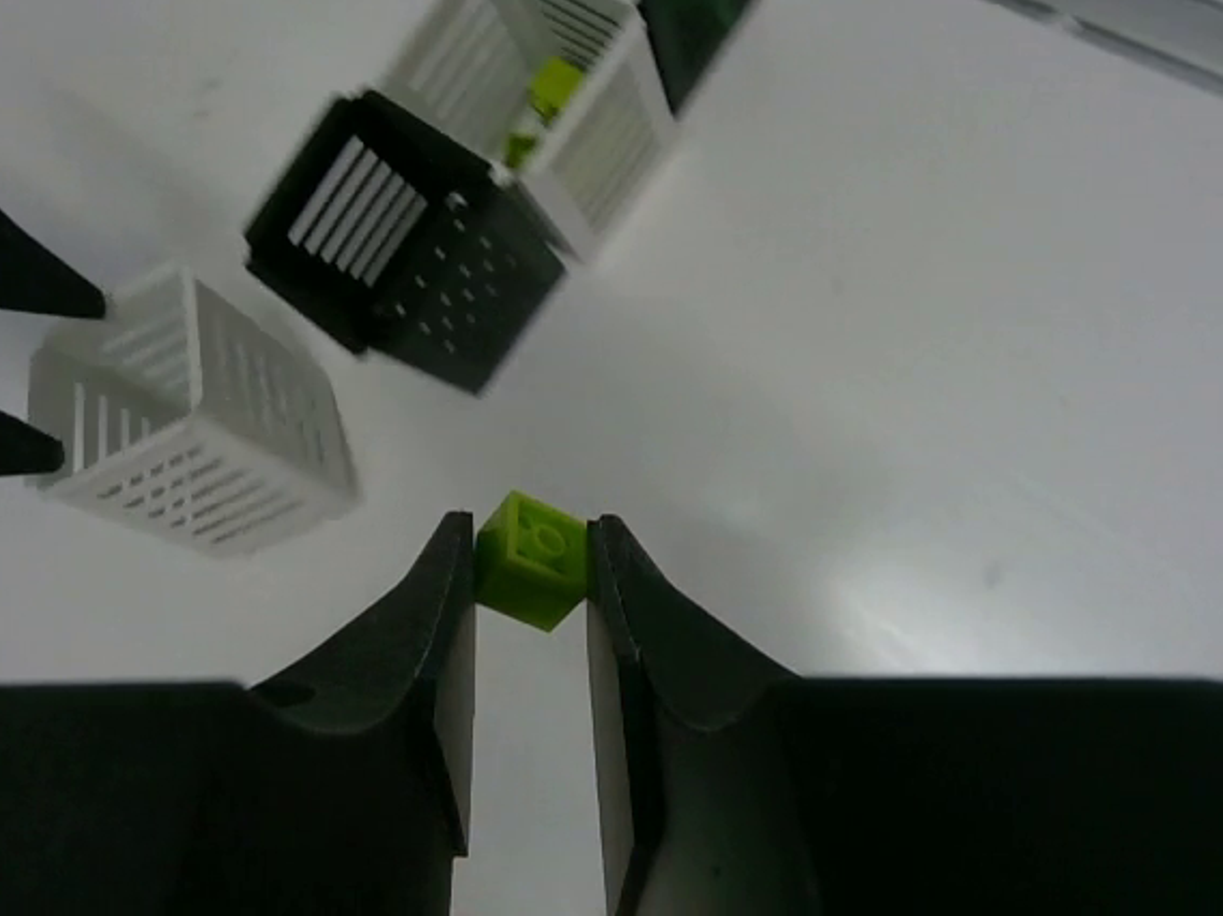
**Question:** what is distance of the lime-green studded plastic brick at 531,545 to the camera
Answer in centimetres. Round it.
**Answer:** Around 13 centimetres

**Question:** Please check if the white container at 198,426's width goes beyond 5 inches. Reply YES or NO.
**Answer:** NO

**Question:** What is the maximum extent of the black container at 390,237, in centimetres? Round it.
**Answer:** Around 12 centimetres

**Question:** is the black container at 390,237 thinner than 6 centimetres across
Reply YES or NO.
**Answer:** NO

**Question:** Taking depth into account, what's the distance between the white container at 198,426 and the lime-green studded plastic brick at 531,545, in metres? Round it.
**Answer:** Around 0.22 metres

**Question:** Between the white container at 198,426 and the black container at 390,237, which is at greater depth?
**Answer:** The black container

